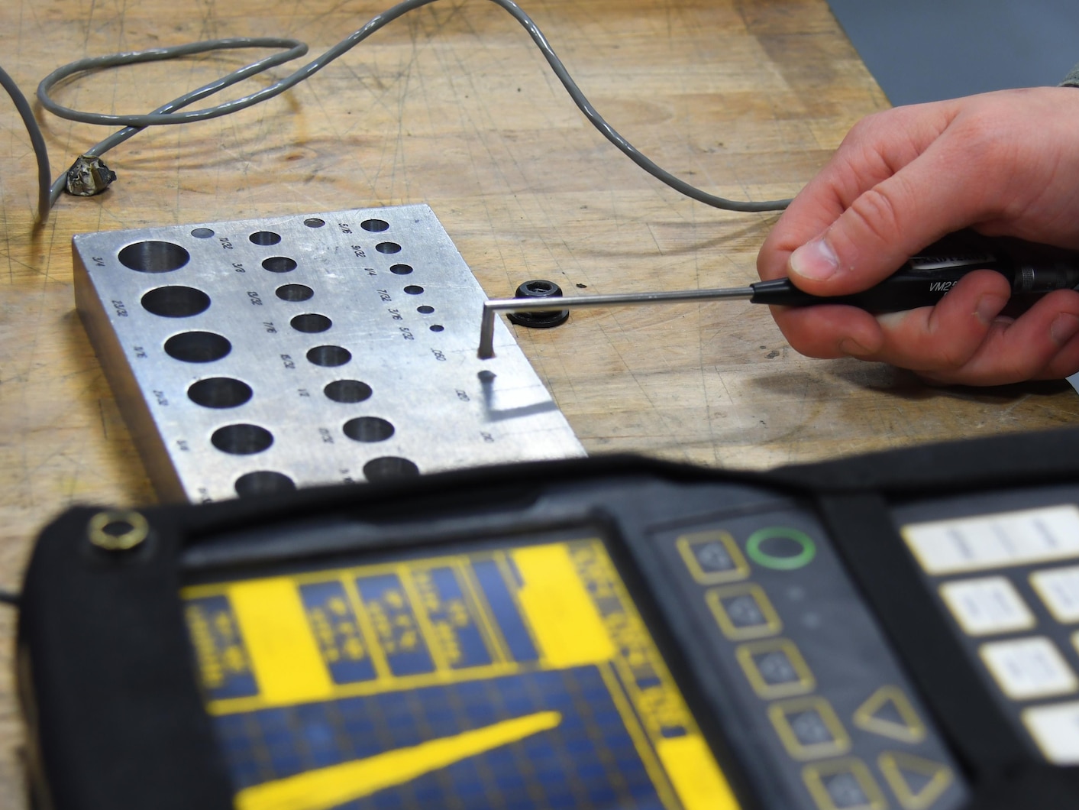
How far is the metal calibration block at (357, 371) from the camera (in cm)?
106.7
